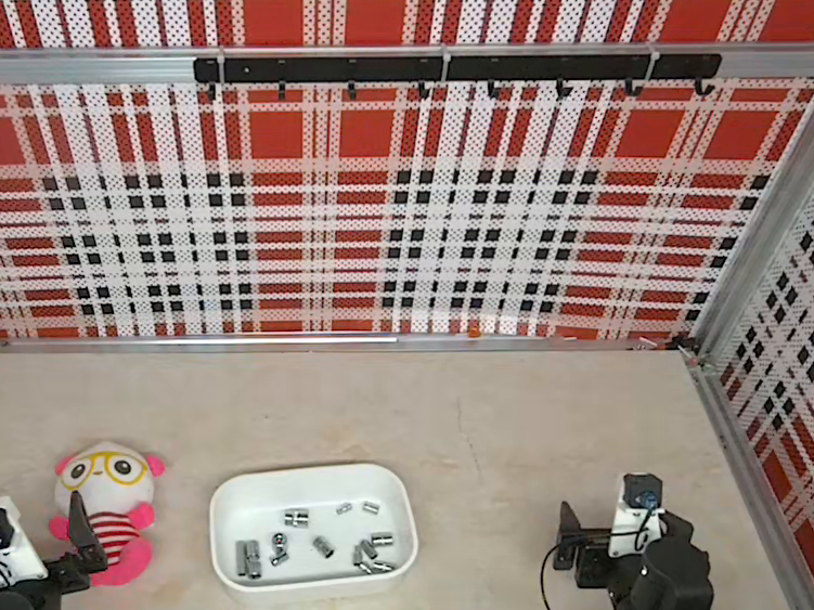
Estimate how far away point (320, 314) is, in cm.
128.0
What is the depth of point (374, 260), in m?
1.190
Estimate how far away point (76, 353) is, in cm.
126.7
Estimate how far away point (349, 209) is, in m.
1.115
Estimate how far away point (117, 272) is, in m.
1.205
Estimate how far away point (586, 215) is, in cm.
111.9
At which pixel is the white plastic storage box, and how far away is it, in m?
(274, 527), 1.017 m
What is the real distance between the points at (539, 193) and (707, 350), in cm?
40.5
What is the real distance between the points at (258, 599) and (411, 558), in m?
0.190
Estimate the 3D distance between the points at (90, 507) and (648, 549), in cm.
62.8
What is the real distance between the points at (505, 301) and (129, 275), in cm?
58.8
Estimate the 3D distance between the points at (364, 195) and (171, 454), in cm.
44.7
